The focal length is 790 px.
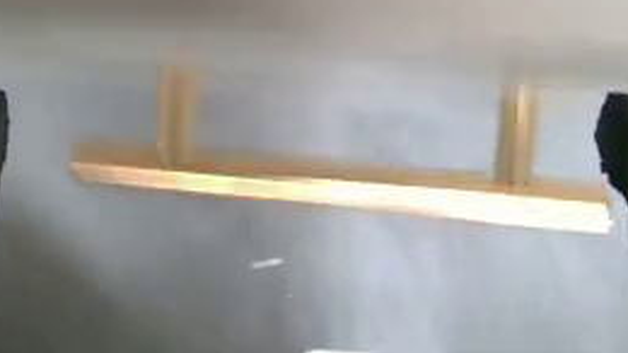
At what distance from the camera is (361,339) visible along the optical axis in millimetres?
681

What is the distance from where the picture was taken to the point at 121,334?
26.23 inches

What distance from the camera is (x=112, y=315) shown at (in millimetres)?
665

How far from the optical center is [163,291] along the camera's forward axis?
667 mm
